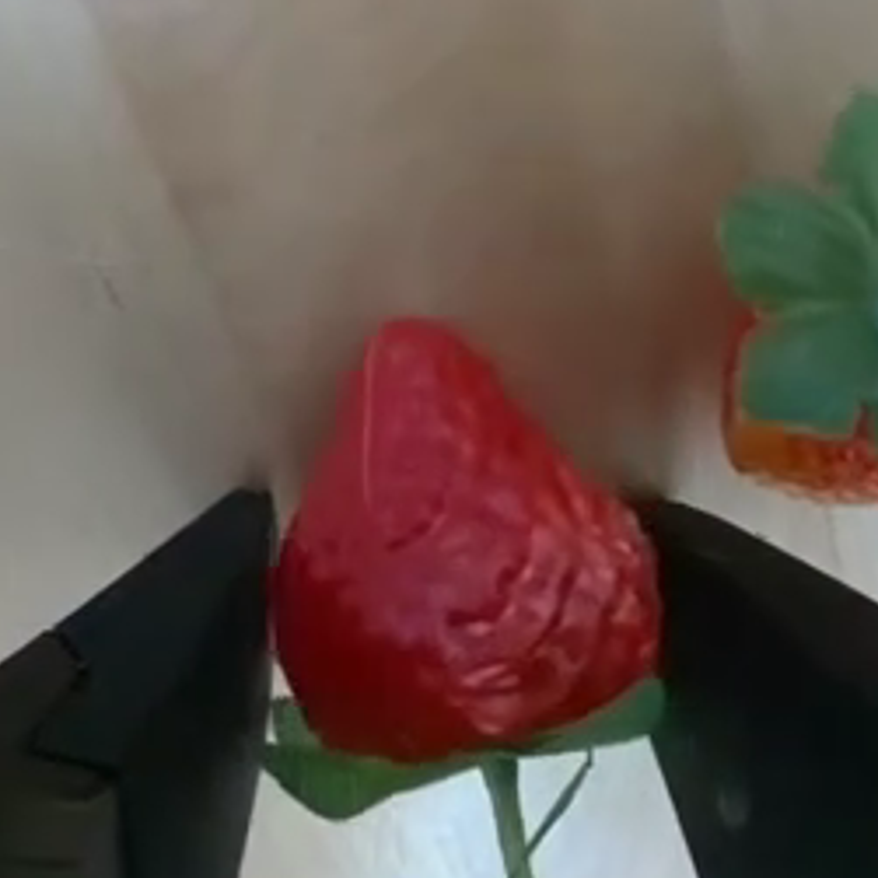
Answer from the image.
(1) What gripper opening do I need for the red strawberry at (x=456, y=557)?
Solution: To grasp the red strawberry at (x=456, y=557), the gripper must open about 2.8 cm.
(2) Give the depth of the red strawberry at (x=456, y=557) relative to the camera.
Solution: The red strawberry at (x=456, y=557) lies at roughly 8.3 cm from the camera.
